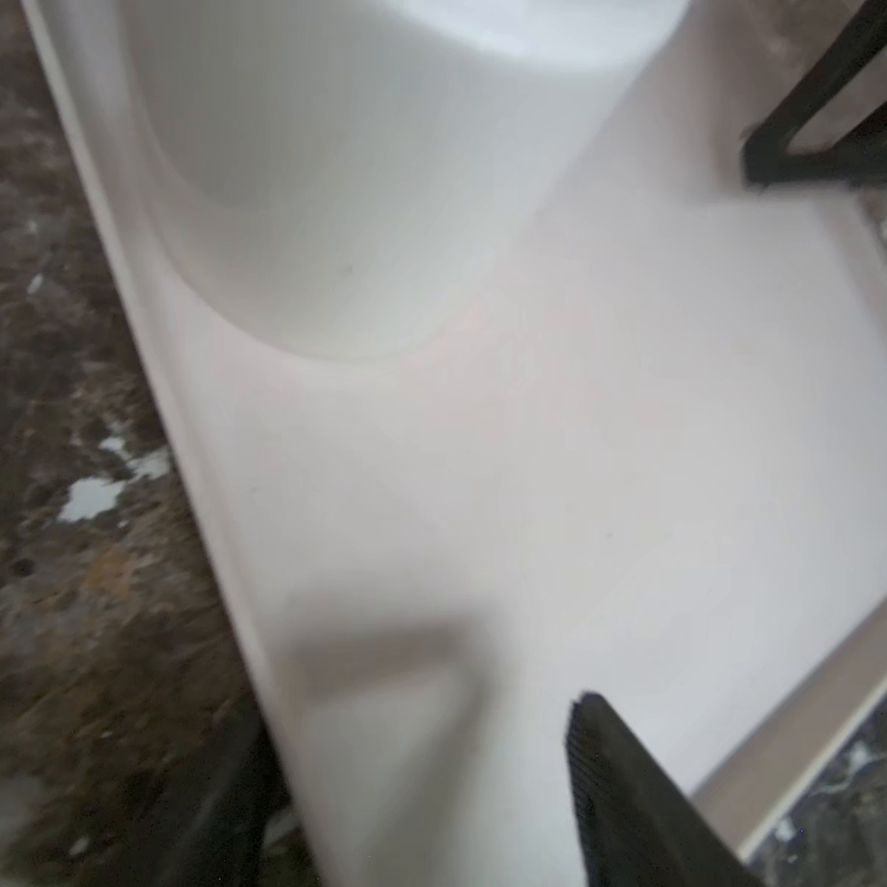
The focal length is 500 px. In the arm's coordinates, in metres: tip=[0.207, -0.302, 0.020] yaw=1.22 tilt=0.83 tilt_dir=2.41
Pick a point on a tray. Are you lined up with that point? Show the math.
Tray: at (662, 497)
Where the gripper would land if lowered straight down: (387, 717)
Error right in the picture ≈ 0.082 m
Error up in the picture ≈ 0.049 m
Picture right, in the arm's axes = (cos(yaw), sin(yaw)) = (cos(1.22), sin(1.22)) = (0.344, 0.939)
Picture up, in the arm's axes = (-sin(yaw), cos(yaw)) = (-0.939, 0.344)
Move = error right × picture right + error up × picture up = 0.082 × (0.344, 0.939) + 0.049 × (-0.939, 0.344) = (-0.018, 0.094) m
New position = tip + move = (0.207, -0.302) + (-0.018, 0.094) = (0.189, -0.208) m
Distance to move = √((-0.018)² + 0.094²) = 0.096 m
Lined up (within 0.02 m)? 0.096 ≥ 0.02, so no
